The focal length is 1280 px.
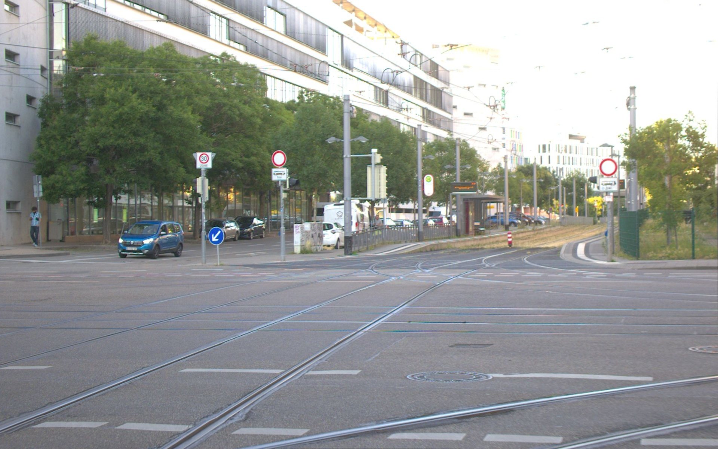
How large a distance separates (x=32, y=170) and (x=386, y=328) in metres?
49.0

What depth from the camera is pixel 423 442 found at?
9053 mm

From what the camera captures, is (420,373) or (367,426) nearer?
(367,426)

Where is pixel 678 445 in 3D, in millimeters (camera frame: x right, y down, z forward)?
(2253, 1566, 8956)

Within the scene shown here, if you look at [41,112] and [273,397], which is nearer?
[273,397]

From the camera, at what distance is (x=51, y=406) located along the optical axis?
35.0 ft

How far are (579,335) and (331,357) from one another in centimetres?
437

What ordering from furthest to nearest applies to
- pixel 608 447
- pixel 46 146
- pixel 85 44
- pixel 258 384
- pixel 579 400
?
pixel 85 44 → pixel 46 146 → pixel 258 384 → pixel 579 400 → pixel 608 447

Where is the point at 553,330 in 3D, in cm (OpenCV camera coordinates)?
(280, 156, 1818)

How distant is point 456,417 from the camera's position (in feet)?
33.1

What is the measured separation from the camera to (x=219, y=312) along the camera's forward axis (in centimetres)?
2234

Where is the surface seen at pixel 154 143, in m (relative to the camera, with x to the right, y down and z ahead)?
(-9.79, -3.67, 62.12)

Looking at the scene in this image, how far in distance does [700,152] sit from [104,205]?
3401cm

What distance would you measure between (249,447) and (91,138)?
5518cm

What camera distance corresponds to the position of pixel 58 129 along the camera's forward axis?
221 ft

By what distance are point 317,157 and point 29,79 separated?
49.0ft

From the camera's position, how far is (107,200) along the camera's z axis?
67.3 meters

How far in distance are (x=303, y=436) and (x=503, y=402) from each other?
2335 millimetres

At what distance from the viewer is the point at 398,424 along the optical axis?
386 inches

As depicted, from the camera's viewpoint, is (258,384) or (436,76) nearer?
(258,384)

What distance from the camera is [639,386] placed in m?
11.9

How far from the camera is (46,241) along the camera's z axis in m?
66.9

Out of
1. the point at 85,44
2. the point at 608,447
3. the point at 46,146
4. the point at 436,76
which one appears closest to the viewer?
the point at 608,447
